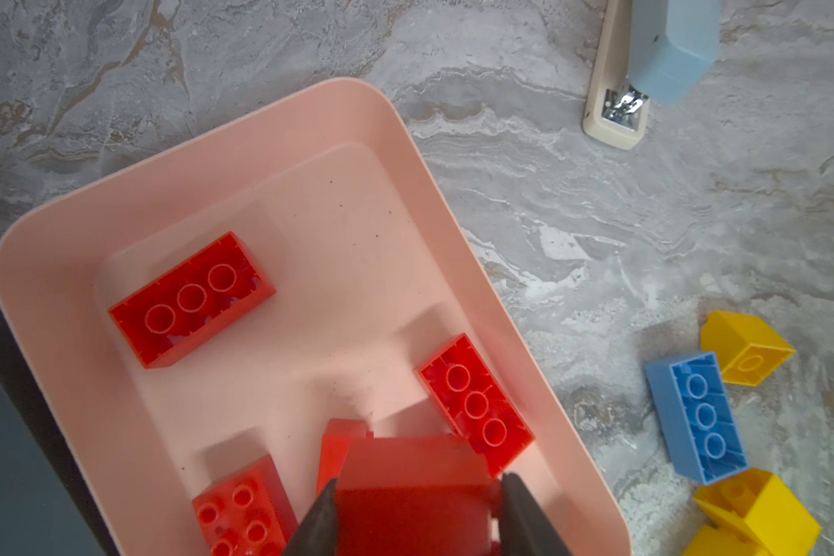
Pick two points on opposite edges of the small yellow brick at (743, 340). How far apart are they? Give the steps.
True span ≈ 4.0 cm
Edge pixels: (719, 365), (763, 321)
Span in the image = √((763 - 719)² + (365 - 321)²) = 62 px
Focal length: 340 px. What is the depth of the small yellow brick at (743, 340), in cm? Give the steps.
Distance from the camera = focal length · true span / span in the image = 340 · 4.0 / 62 = 21.9 cm
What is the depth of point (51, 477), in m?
0.142
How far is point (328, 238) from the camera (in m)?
0.200
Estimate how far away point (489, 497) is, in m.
0.084
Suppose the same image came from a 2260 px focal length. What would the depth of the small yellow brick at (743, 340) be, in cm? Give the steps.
Distance from the camera = focal length · true span / span in the image = 2260 · 4.0 / 62 = 145.8 cm
